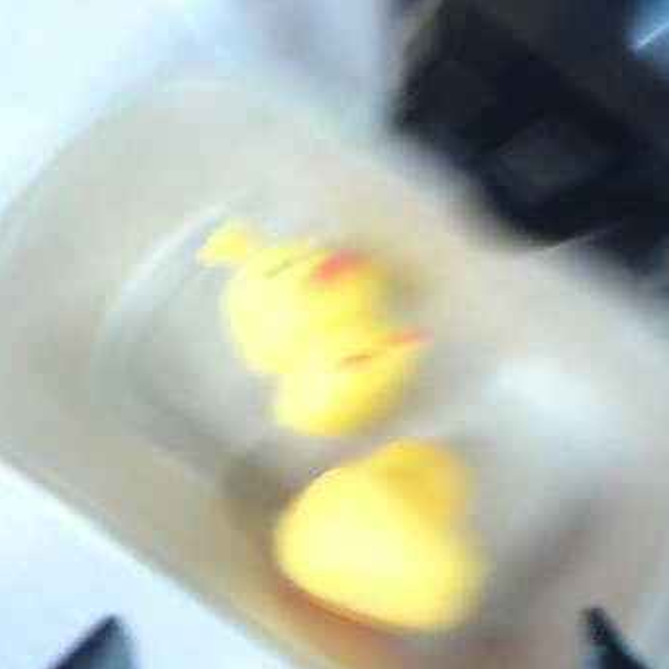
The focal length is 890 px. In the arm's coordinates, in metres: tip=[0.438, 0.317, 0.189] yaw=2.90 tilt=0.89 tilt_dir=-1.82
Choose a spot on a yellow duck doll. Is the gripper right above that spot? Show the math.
Yellow duck doll: pixel (306, 310)
Spot straight below the gripper: (400, 606)
Offset right in the picture ≈ -0.026 m
Offset up in the picture ≈ 0.068 m
Picture right, in the arm's axes = (cos(yaw), sin(yaw)) = (cos(2.90), sin(2.90)) = (-0.971, 0.239)
Picture up, in the arm's axes = (-sin(yaw), cos(yaw)) = (-0.239, -0.971)
Move = offset right × picture right + offset up × picture up = -0.026 × (-0.971, 0.239) + 0.068 × (-0.239, -0.971) = (0.009, -0.072) m
Goal = tip + move = (0.438, 0.317) + (0.009, -0.072) = (0.447, 0.245) m
Length of the move = √(0.009² + (-0.072)²) = 0.073 m
Lined up (within 0.02 m)? 0.073 ≥ 0.02, so no
